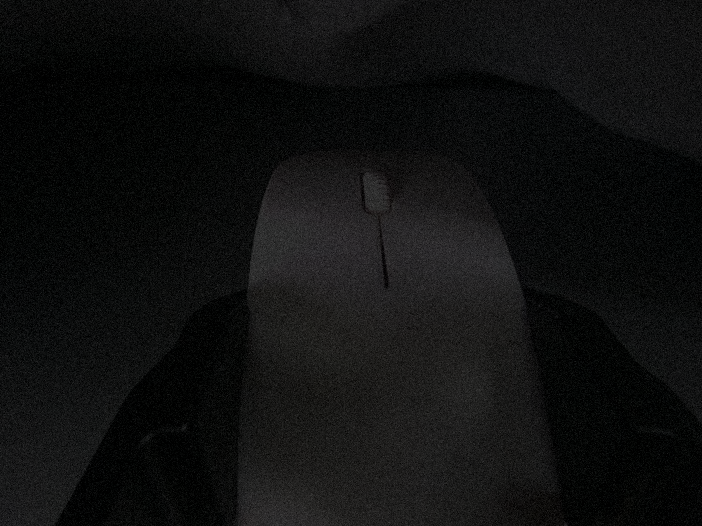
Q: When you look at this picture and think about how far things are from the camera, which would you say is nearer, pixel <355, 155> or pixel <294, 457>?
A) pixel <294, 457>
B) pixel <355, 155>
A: A) pixel <294, 457>
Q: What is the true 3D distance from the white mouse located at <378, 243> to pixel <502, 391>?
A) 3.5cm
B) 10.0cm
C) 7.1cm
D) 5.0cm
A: A) 3.5cm
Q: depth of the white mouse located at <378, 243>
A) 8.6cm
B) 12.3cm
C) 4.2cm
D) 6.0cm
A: A) 8.6cm
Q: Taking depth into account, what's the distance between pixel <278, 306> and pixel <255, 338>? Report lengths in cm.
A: 0.7cm
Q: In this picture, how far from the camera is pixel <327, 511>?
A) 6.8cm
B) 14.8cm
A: A) 6.8cm
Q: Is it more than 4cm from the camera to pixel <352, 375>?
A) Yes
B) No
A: A) Yes
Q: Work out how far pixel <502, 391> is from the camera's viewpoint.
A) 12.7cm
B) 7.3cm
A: B) 7.3cm
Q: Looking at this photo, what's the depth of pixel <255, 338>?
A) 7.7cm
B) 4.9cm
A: A) 7.7cm
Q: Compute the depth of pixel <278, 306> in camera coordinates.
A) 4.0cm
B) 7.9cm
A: B) 7.9cm
